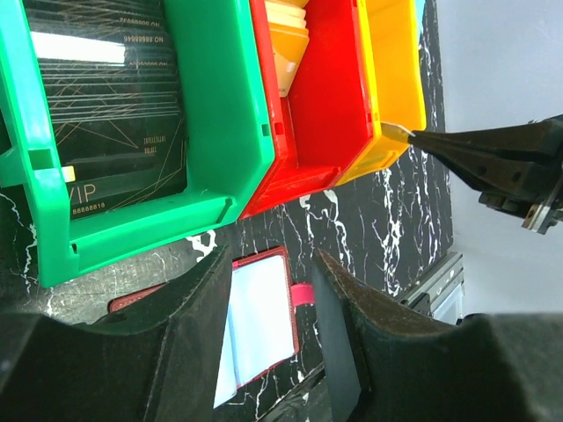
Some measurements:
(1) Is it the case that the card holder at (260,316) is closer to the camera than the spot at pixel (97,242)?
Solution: No.
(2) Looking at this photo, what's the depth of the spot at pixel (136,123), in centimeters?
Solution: 20.6 cm.
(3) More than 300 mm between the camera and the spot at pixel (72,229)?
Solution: No.
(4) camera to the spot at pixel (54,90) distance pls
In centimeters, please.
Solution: 17.3 cm.
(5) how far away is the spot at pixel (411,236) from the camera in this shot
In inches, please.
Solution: 21.1 in.
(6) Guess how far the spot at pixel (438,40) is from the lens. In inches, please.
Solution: 24.2 in.
